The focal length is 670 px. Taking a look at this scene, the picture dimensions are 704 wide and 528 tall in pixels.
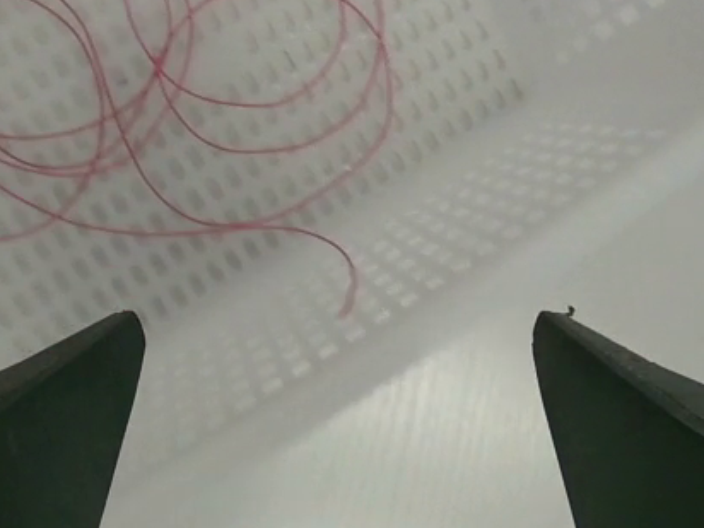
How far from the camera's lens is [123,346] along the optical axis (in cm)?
13.7

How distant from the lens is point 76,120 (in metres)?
0.286

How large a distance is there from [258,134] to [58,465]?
210 mm

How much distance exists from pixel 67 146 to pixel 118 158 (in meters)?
0.022

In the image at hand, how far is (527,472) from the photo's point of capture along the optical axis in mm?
330

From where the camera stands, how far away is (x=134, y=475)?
20.5 cm

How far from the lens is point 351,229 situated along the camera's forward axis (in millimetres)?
300

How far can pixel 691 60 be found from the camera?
0.787 ft

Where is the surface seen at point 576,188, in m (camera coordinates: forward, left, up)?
(0.229, -0.075, 0.025)

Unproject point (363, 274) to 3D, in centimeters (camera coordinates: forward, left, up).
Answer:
(25.6, -0.2, -0.4)

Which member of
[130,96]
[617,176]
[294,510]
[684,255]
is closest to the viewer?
[617,176]

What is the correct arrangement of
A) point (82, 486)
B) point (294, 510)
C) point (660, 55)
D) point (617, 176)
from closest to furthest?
point (82, 486)
point (617, 176)
point (660, 55)
point (294, 510)

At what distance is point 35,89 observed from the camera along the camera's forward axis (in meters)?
0.284

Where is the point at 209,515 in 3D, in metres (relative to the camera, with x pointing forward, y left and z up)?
(0.312, 0.068, -0.118)

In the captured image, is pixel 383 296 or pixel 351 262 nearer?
pixel 383 296

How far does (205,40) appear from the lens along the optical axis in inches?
11.56

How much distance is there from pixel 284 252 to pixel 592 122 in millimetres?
141

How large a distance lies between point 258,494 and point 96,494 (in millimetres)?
202

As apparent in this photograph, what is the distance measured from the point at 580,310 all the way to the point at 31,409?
28.4 centimetres

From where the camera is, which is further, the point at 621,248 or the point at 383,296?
the point at 621,248

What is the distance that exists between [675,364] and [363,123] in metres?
0.198

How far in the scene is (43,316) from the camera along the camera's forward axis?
0.284 metres
